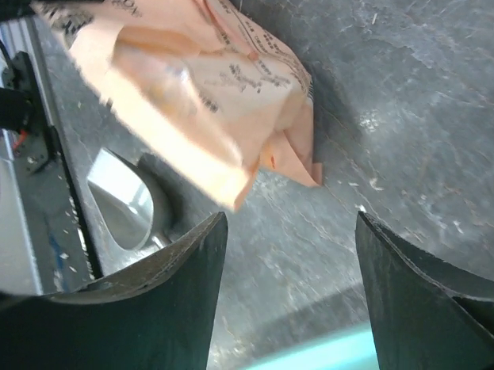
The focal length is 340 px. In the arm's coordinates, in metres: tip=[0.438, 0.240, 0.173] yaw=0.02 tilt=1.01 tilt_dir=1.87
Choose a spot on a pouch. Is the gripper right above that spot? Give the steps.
Pouch: pixel (191, 93)
Where the gripper would land: (369, 211)
Error right in the image ~ -0.055 m
Error up in the image ~ 0.064 m
Image right, in the arm's axes = (cos(yaw), sin(yaw)) = (cos(0.02), sin(0.02)) = (1.000, 0.020)
Image up, in the arm's axes = (-sin(yaw), cos(yaw)) = (-0.020, 1.000)
Move = error right * image right + error up * image up = -0.055 * (1.000, 0.020) + 0.064 * (-0.020, 1.000) = (-0.056, 0.063) m
New position = tip + move = (0.438, 0.240) + (-0.056, 0.063) = (0.382, 0.303) m
Length of the move = sqrt((-0.056)**2 + 0.063**2) = 0.084 m
Lined up (within 0.02 m)? 0.084 >= 0.02, so no
